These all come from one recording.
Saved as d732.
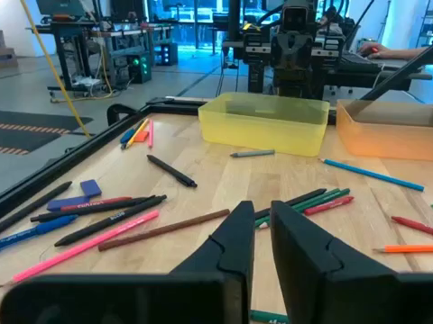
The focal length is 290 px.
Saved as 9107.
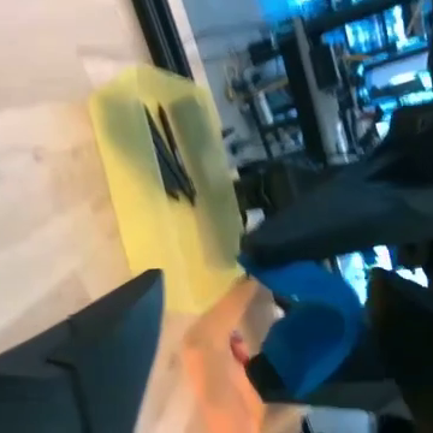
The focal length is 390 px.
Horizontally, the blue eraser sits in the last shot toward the right.
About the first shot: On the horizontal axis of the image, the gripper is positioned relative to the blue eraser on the right.
